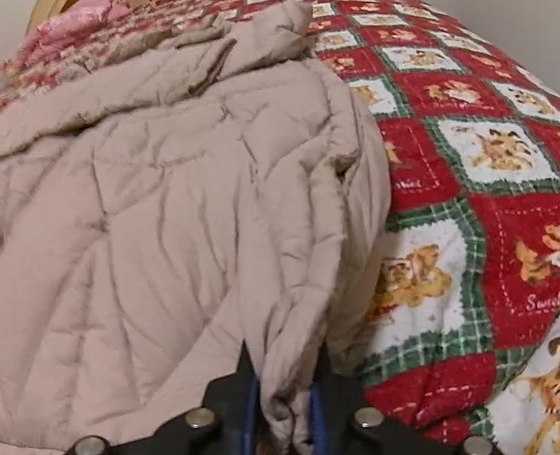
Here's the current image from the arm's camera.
**Can you tell how far the surface at x=555, y=174 is from the camera?**
187mm

**Report the depth value at the surface at x=24, y=404.**
119mm

**I'm trying to figure out if the surface at x=68, y=345 or the surface at x=264, y=367 is closer to the camera. Which?**
the surface at x=264, y=367

**Check if the surface at x=303, y=434 is closer to camera than the surface at x=136, y=326.**
yes

